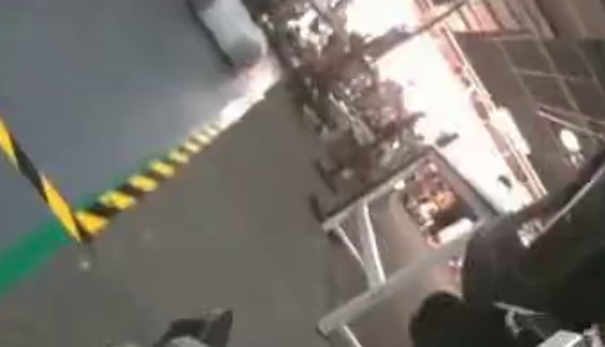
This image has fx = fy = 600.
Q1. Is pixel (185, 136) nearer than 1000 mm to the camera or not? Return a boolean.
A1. false

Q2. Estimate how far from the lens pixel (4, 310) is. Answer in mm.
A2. 840 mm

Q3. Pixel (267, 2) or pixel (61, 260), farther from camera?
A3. pixel (267, 2)

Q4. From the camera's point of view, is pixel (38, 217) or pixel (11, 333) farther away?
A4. pixel (38, 217)

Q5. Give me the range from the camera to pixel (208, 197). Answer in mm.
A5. 1969 mm

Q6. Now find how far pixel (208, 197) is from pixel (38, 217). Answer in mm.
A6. 923 mm

